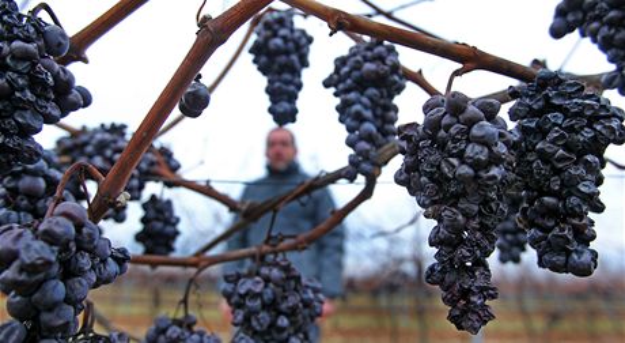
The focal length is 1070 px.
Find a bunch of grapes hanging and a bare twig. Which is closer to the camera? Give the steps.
Bunch of grapes hanging: pixel (458, 198), depth ≈ 72.0 cm
Bare twig: pixel (220, 74), depth ≈ 121.7 cm
Comparison: 72.0 < 121.7
Closer to the camera: bunch of grapes hanging
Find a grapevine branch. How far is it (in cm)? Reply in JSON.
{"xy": [264, 247], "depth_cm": 103.2}
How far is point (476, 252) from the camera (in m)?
0.71
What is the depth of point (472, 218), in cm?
71.2
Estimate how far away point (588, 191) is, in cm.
73.7
